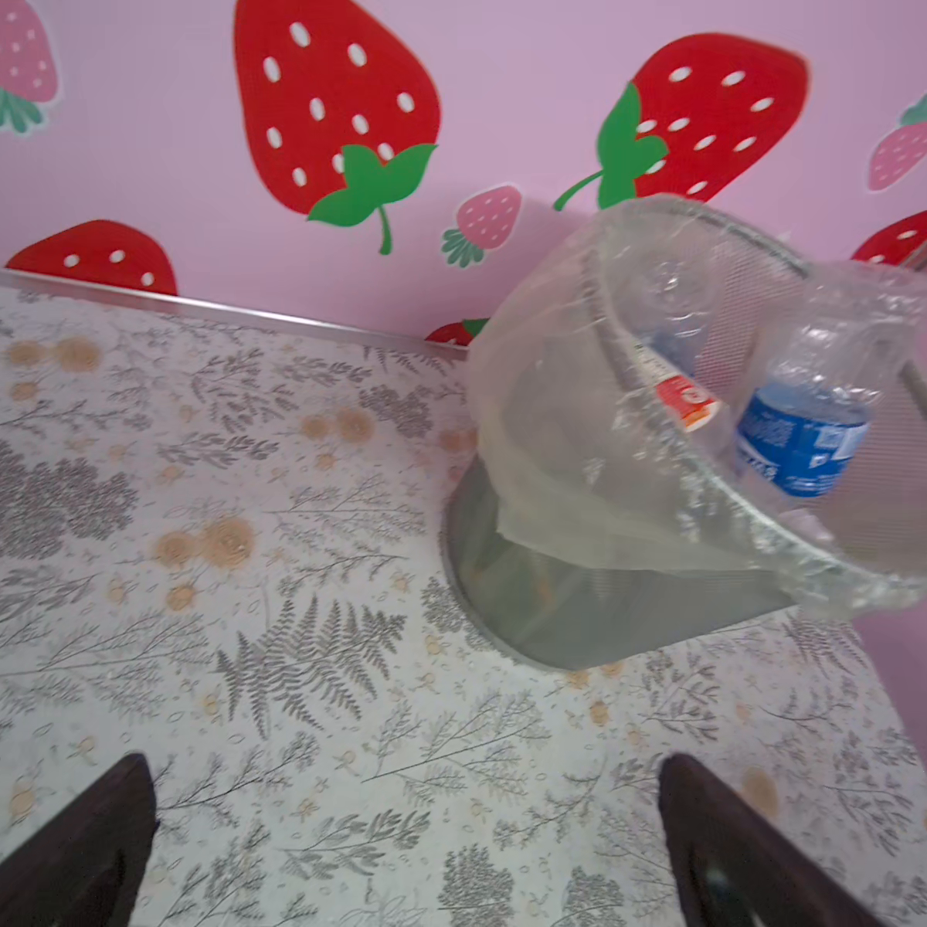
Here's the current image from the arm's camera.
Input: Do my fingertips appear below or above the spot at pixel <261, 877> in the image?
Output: Above
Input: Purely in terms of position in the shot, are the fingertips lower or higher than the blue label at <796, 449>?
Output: Lower
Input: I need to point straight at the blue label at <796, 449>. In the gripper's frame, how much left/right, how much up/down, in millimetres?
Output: Right 256 mm; down 44 mm
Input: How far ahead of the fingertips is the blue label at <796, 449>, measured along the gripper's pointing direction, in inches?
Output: Roughly 9.8 in
